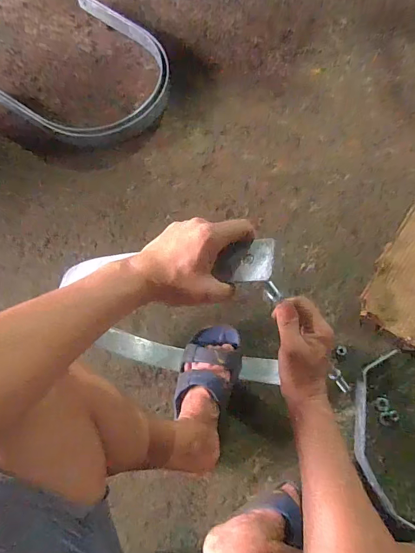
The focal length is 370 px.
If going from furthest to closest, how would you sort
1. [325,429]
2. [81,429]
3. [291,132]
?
[291,132] > [325,429] > [81,429]

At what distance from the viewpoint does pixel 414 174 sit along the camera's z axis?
3.051ft

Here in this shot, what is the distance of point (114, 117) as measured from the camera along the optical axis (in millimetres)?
979

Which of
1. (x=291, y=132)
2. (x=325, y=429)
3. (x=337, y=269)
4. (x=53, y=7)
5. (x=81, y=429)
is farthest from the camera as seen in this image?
(x=53, y=7)

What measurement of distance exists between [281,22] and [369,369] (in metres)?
0.984

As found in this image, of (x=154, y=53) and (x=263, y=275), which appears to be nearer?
(x=263, y=275)

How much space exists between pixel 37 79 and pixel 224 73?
0.512 meters

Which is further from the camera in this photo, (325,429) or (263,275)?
(325,429)

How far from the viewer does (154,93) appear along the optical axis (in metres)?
0.987

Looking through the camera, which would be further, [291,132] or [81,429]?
[291,132]

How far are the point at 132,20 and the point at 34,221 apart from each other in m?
0.625

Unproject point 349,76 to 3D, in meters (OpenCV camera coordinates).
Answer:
(0.387, -0.549, 1.037)

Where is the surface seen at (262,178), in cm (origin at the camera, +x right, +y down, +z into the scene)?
(13.3, -24.2, 92.5)

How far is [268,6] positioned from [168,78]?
16.06 inches

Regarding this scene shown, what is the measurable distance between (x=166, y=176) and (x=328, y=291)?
1.562ft

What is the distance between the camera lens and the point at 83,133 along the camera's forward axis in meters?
0.973

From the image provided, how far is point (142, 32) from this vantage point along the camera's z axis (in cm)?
102.7

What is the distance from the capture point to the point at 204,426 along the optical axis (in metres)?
0.662

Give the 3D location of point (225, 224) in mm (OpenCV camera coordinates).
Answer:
(18, -53, 376)

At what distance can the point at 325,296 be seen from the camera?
833 mm

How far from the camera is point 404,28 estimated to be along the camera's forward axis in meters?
1.072

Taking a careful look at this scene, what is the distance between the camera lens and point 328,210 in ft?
2.986

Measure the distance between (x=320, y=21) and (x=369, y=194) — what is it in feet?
1.836
